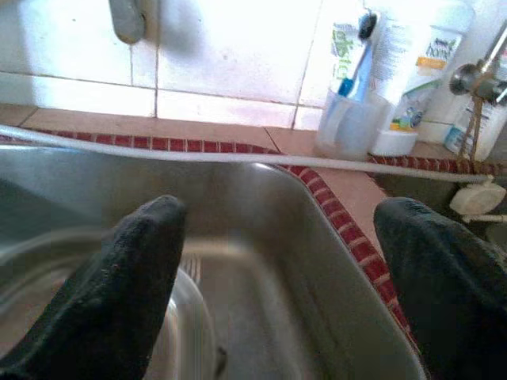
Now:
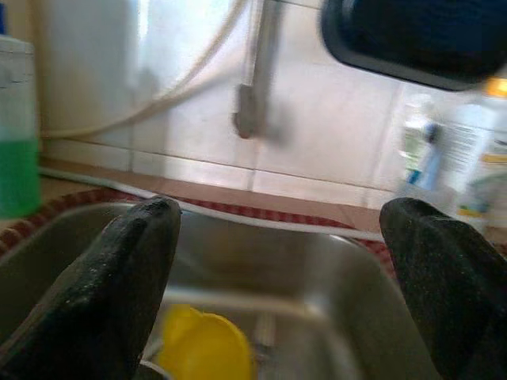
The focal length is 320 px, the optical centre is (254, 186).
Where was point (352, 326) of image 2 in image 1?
[281, 260]
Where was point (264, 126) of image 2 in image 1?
[161, 30]
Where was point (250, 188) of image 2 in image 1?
[154, 114]
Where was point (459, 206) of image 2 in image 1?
[392, 120]
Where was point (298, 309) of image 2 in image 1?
[223, 247]
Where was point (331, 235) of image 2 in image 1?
[254, 163]
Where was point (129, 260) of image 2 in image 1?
on the gripper
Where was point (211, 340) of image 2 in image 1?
hidden
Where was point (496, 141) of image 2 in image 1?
[433, 40]
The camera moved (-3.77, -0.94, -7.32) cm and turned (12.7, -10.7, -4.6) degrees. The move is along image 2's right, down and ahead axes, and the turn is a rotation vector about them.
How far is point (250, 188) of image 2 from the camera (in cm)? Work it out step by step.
Same point in image 1: (154, 114)
Lens distortion: small
Without the rotation = (154, 114) rotated by (-12.7, 10.7, 4.6) degrees = (221, 183)
Shift in x = 221 - 250 = -29 px
Pixels from centre = 221 - 254 = -33 px
Depth = (focal length · move right - pixels from centre · move ahead) / shift = (320 · (-3.77) - (-33) · (-7.32)) / (-29) = (-1206.4 - 241.56) / (-29) = -1447.96 / (-29) = 49.9 cm
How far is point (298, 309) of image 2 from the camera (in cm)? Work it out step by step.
Same point in image 1: (223, 247)
Lens distortion: small
Without the rotation = (223, 247) rotated by (-12.7, 10.7, 4.6) degrees = (275, 325)
Shift in x = 275 - 298 = -23 px
Pixels from centre = 275 - 254 = 21 px
Depth = (focal length · move right - pixels from centre · move ahead) / shift = (320 · (-3.77) - 21 · (-7.32)) / (-23) = (-1206.4 - (-153.72)) / (-23) = -1052.68 / (-23) = 45.8 cm
